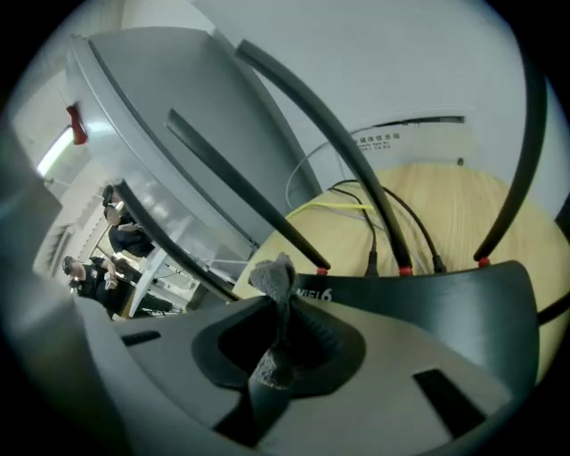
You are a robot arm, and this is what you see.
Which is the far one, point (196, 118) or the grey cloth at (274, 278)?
point (196, 118)

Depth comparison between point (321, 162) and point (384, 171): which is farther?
point (321, 162)

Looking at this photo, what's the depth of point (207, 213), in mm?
248

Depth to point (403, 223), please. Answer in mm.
151

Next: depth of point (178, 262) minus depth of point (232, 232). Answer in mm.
-217

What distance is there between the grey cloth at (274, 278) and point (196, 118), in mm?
391

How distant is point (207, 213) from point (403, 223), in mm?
337

